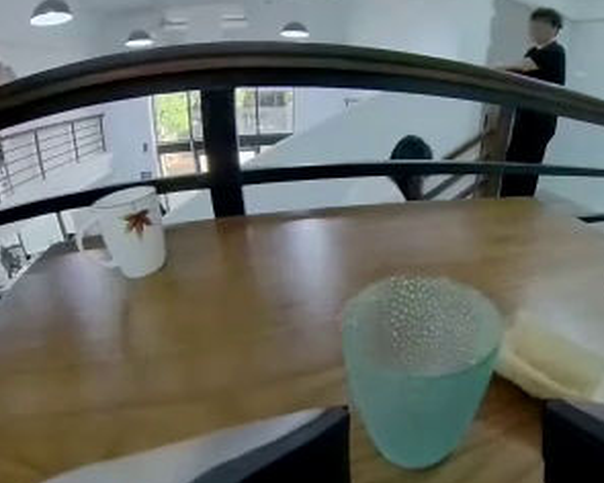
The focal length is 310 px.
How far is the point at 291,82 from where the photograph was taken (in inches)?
21.59

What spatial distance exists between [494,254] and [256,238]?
1.125 feet

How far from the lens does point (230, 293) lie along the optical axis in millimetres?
353

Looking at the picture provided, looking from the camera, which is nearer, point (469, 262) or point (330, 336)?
point (330, 336)

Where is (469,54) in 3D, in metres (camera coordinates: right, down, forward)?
(1.583, -2.068, 2.690)

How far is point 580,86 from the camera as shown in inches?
103.40

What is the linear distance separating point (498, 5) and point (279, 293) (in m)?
3.946

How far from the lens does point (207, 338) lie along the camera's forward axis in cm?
29.0

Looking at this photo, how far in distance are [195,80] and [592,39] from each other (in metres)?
4.581

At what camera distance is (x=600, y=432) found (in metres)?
0.038

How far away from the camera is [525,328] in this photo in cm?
18.4

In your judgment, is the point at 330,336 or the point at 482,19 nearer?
the point at 330,336

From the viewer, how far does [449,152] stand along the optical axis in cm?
208.4

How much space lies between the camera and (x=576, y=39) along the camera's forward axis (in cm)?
253.2

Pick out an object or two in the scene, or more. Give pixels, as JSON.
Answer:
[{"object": "cup", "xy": [420, 369]}]

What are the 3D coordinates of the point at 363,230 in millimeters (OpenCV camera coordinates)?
(92, -18, 476)

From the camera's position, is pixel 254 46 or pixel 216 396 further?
pixel 254 46

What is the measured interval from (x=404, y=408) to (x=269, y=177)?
1.861ft
